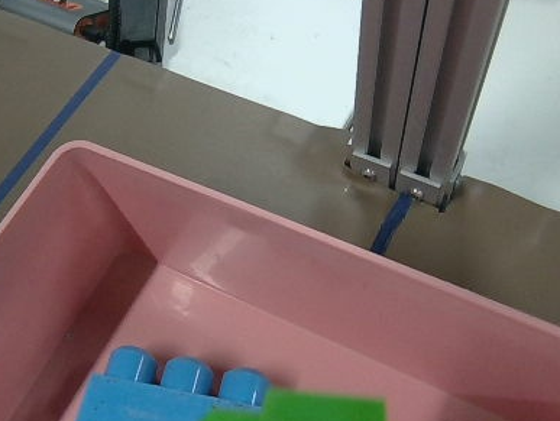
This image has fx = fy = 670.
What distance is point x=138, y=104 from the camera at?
The camera is 485 mm from point x=138, y=104.

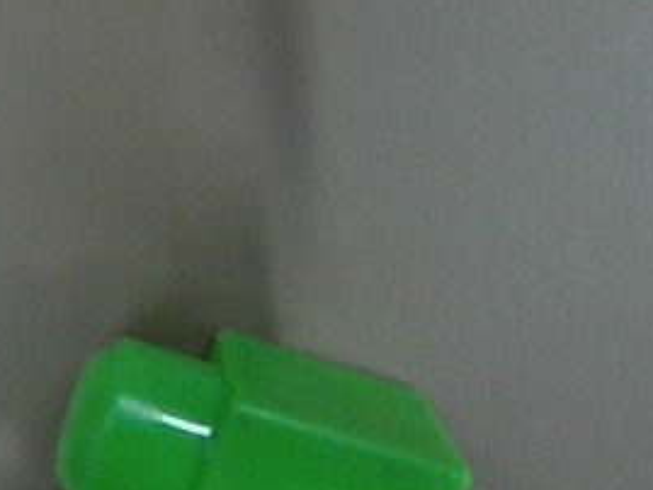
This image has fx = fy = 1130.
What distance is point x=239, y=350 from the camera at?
The camera is 185 mm from point x=239, y=350.

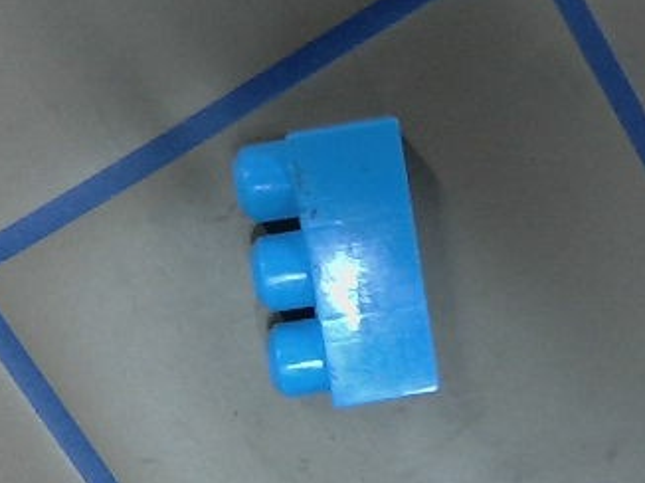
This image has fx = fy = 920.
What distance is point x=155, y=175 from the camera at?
The camera is 333 mm from point x=155, y=175.

